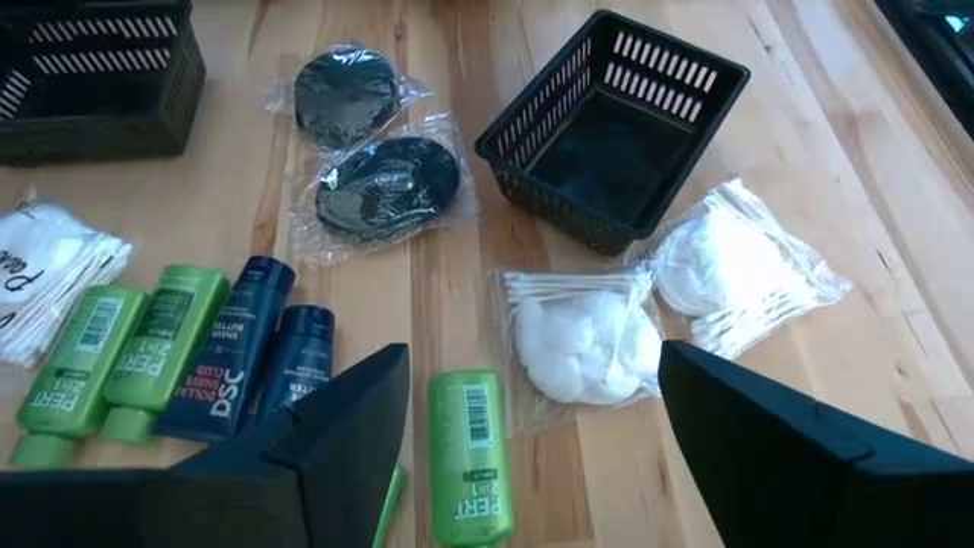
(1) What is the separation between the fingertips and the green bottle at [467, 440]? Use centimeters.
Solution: About 14.3 cm from the green bottle at [467, 440].
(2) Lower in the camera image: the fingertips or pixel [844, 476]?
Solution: Pixel [844, 476] is lower in the camera image.
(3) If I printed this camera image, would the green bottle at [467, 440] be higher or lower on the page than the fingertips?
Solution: The green bottle at [467, 440] is lower in the camera image.
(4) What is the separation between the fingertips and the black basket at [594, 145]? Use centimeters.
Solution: About 27.2 cm from the black basket at [594, 145].
